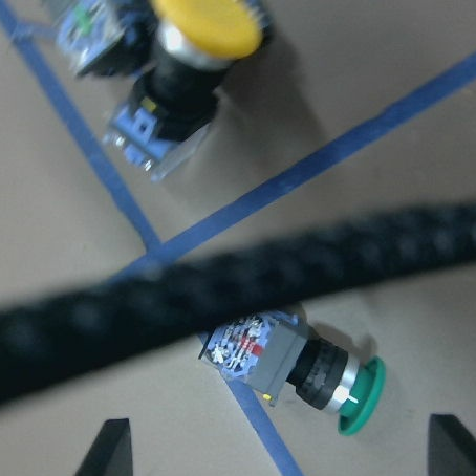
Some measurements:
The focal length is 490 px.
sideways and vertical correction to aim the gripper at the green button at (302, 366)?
Right 0.6 inches; up 0.1 inches.
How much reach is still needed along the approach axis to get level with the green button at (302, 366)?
2.1 inches.
